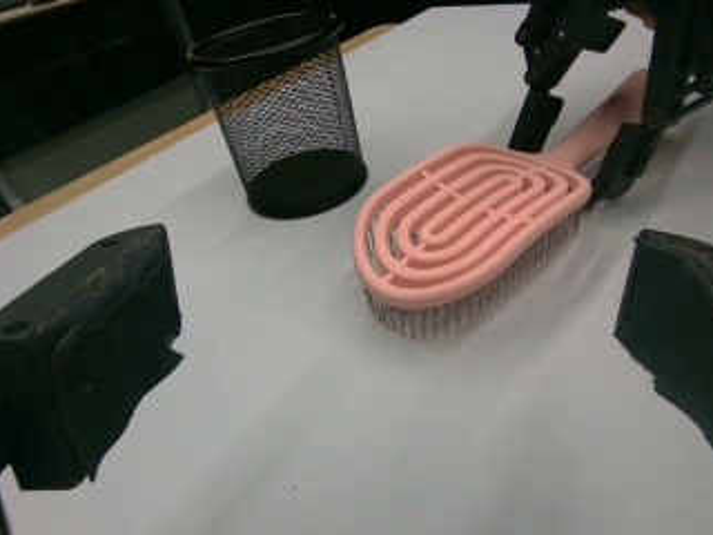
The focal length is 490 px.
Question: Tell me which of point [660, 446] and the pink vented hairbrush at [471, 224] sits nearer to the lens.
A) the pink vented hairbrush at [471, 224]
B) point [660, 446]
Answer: B)

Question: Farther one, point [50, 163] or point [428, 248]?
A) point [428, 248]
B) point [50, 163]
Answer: B)

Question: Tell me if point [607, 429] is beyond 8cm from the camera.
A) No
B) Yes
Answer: B)

